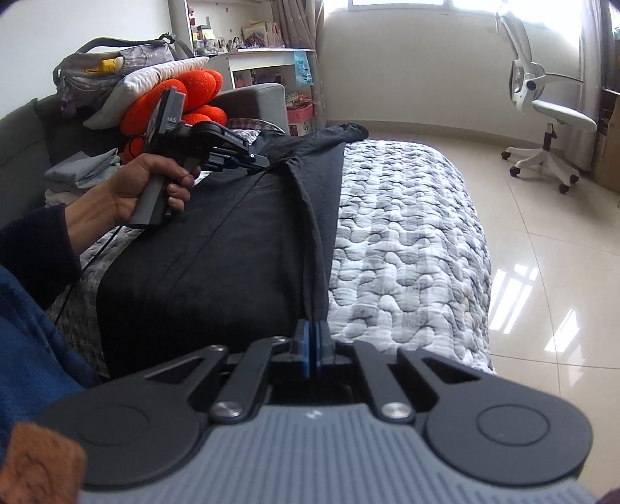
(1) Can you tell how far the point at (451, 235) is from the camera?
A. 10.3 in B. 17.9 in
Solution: A
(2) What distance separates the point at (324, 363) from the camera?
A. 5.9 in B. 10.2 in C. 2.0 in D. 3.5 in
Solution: D
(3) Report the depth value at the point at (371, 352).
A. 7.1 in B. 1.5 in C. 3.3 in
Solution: C
